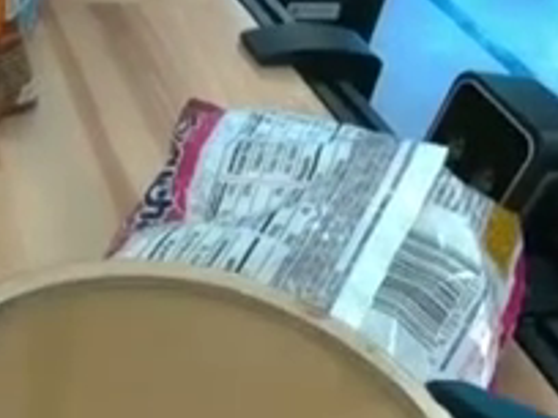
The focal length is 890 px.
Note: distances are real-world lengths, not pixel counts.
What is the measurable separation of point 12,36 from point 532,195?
17.5 centimetres

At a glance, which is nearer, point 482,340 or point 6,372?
point 6,372

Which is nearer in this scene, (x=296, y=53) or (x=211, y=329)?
(x=211, y=329)

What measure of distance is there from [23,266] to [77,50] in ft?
0.487

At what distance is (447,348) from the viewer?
225mm

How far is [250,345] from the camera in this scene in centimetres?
9.7

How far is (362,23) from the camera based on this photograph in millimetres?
763

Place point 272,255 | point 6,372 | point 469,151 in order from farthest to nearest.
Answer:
point 469,151 > point 272,255 > point 6,372

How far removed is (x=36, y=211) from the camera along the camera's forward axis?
0.941 feet

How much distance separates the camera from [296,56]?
411 millimetres

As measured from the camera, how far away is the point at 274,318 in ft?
0.323

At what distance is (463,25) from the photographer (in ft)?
8.821

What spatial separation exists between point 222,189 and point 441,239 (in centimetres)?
5.8

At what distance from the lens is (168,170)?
25.7 cm

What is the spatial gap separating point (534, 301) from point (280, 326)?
0.212m

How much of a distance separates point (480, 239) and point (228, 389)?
0.166 m

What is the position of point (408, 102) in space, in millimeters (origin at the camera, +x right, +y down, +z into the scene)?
(289, -248, 2241)

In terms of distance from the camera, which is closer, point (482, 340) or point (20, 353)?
point (20, 353)

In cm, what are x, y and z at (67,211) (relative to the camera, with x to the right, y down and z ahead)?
(-7.1, 0.1, 29.1)

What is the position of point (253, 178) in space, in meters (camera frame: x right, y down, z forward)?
(-0.008, -0.008, 0.249)

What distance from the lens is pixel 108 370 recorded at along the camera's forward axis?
0.300ft

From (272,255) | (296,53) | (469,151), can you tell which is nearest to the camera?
(272,255)
